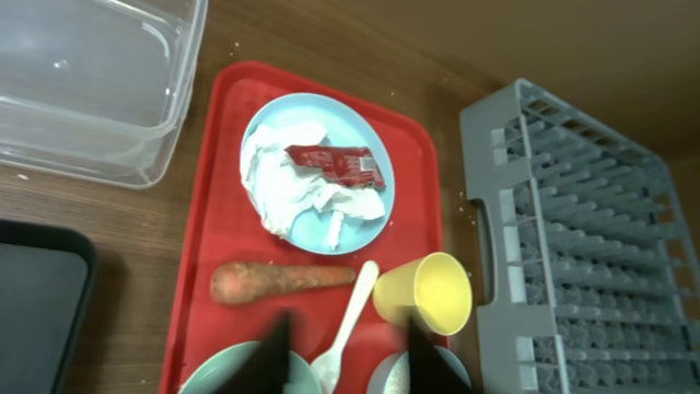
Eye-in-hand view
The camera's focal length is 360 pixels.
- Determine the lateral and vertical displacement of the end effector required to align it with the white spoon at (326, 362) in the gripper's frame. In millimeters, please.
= 23 left; 219 down
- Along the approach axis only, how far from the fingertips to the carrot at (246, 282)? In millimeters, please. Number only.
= 164
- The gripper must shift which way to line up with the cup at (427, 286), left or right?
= right
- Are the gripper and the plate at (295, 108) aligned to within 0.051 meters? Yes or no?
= No.
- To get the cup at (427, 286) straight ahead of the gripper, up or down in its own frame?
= down
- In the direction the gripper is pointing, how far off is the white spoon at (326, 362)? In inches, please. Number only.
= 6.5
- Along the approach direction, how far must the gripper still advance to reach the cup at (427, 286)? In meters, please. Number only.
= 0.230
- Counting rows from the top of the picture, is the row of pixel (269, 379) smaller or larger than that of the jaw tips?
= Larger.
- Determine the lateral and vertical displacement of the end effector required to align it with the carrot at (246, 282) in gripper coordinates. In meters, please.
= 0.087 left; 0.122 down
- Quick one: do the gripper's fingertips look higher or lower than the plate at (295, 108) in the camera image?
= Lower.
